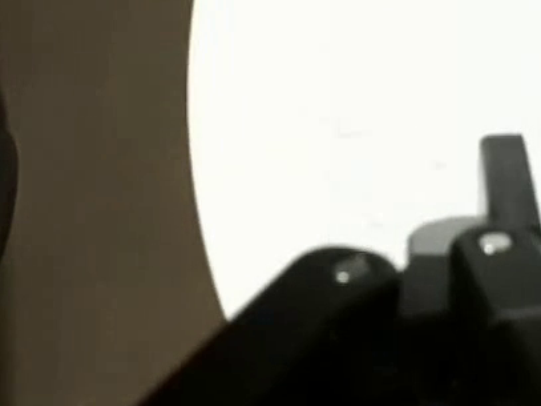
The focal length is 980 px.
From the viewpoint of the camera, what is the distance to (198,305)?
0.423m

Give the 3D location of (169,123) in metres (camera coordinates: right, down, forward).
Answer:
(-0.041, -0.034, 0.425)

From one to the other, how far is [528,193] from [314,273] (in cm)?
4.1

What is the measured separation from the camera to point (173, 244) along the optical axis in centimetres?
43.3

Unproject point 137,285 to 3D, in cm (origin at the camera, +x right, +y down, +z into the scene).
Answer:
(-5.7, 3.6, 46.4)

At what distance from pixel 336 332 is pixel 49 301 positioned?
1.475ft

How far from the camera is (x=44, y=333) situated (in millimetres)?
553

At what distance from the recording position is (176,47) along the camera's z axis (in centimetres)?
41.5

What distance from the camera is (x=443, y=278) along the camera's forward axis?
12.8cm

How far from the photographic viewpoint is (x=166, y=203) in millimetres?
435

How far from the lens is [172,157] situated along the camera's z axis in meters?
0.427

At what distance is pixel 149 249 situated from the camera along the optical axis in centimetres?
45.1

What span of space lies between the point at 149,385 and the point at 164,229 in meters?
0.076

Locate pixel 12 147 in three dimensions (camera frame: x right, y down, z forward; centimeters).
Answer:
(-13.4, -3.1, 55.9)

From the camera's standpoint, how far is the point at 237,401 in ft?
0.331
